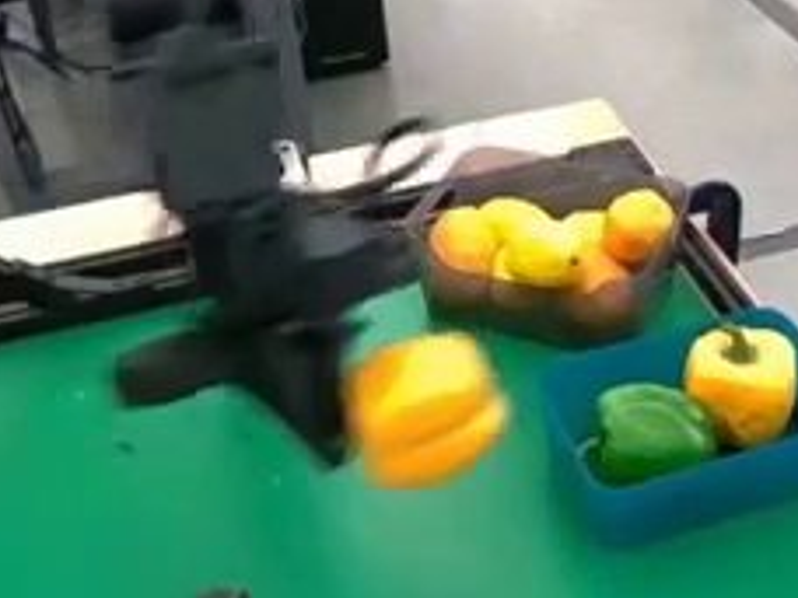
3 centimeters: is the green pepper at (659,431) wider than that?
Yes

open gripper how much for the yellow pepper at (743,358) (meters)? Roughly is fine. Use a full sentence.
For the yellow pepper at (743,358), the width is 0.07 meters.

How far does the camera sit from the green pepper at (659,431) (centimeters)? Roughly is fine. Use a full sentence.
Looking through the camera, the green pepper at (659,431) is about 71 centimeters away.

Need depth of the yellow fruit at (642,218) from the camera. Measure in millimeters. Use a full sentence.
The camera sees the yellow fruit at (642,218) at a depth of 828 millimeters.

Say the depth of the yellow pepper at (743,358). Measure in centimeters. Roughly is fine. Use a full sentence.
Along the camera's viewing axis, the yellow pepper at (743,358) is 74 centimeters out.

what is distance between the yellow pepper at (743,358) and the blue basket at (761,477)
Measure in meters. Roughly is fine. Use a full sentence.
The actual distance between the yellow pepper at (743,358) and the blue basket at (761,477) is close to 0.08 meters.

